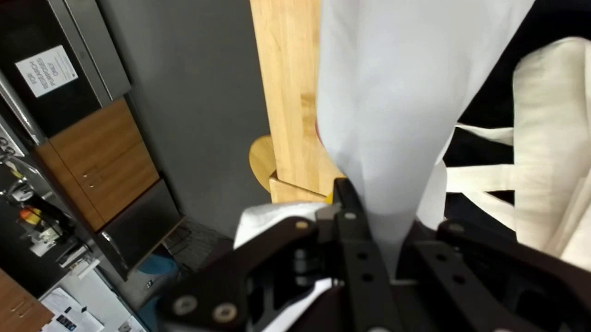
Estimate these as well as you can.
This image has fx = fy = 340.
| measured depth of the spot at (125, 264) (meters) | 3.1 |
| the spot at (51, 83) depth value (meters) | 2.0 |
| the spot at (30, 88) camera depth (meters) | 2.0 |
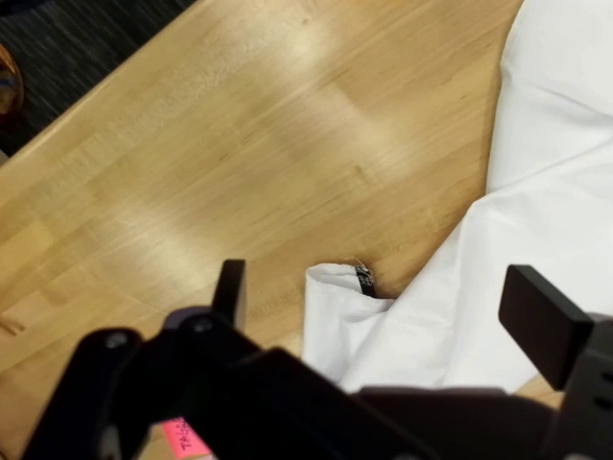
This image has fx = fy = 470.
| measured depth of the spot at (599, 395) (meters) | 0.1 |
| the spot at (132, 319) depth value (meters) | 0.4 |
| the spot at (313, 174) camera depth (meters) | 0.4 |
